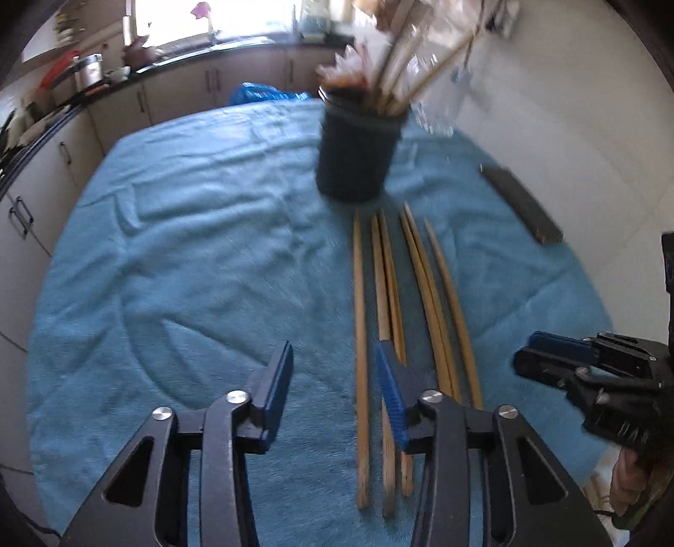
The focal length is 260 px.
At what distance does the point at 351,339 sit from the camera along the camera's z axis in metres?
0.170

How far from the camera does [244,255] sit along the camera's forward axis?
0.199 metres

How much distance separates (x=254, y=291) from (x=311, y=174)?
0.517 feet

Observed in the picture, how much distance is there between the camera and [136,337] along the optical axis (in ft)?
0.480

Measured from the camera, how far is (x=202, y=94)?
0.915 m

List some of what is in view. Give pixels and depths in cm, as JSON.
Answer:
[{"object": "dark holder", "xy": [357, 156], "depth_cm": 20.4}, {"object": "flat black phone", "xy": [522, 204], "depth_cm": 29.8}, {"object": "blue-clothed bench", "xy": [190, 261], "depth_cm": 18.9}, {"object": "loose chopsticks", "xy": [395, 304], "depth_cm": 18.4}]

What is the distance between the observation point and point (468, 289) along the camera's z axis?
20.6 cm

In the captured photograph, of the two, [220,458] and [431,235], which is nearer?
[220,458]

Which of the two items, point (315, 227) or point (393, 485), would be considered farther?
point (315, 227)

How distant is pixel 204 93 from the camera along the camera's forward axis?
91.3cm

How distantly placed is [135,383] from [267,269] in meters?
0.134

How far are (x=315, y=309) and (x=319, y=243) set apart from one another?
6.1 centimetres

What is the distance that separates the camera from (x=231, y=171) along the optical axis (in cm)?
26.2

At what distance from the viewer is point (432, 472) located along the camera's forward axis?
47mm

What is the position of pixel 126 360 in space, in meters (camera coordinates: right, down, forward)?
(-0.151, 0.058, 0.135)

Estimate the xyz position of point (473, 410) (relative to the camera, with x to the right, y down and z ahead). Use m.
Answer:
(0.047, 0.044, 0.071)

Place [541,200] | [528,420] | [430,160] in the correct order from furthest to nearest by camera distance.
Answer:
[541,200] → [430,160] → [528,420]

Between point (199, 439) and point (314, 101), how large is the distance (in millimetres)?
547
